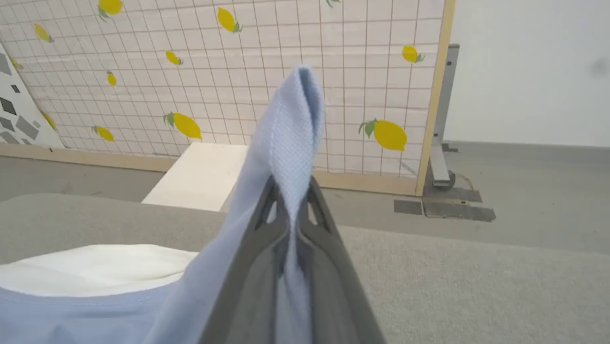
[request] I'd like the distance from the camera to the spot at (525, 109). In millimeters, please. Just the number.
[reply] 909
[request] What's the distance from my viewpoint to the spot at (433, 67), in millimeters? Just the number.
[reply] 712
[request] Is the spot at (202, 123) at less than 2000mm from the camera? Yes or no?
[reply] yes
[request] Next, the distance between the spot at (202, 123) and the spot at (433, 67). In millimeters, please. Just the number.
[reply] 629
